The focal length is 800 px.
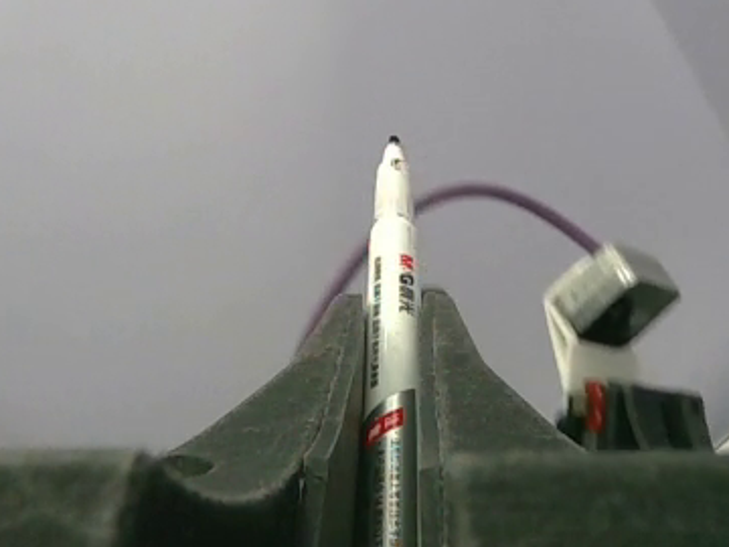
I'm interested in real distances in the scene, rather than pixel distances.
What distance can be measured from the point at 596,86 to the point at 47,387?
0.668 m

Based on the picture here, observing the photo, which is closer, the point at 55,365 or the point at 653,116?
the point at 55,365

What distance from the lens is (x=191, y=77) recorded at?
0.789m

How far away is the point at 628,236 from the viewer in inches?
36.61

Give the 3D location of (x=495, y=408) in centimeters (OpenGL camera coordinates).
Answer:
(1.5, -1.5, -9.1)

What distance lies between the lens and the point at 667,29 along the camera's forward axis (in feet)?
3.053

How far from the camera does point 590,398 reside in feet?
1.105

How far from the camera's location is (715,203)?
3.159 ft

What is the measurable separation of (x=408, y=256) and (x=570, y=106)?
2.654 ft

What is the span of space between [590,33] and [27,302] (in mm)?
668

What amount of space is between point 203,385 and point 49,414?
0.140 metres

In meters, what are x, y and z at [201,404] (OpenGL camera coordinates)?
(-0.159, -0.127, -0.813)

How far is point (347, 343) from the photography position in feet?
0.403

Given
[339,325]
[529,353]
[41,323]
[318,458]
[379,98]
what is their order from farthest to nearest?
[529,353]
[379,98]
[41,323]
[339,325]
[318,458]

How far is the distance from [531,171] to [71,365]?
0.519 meters

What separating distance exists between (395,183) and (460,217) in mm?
704

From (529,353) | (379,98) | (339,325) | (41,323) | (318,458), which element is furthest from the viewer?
(529,353)

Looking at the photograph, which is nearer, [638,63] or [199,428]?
[199,428]

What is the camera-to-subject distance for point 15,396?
2.519ft

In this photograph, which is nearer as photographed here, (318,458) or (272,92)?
(318,458)

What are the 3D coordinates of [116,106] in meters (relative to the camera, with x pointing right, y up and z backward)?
(-0.237, 0.161, -0.773)

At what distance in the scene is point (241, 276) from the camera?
2.673 feet

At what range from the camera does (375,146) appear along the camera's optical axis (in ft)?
2.761
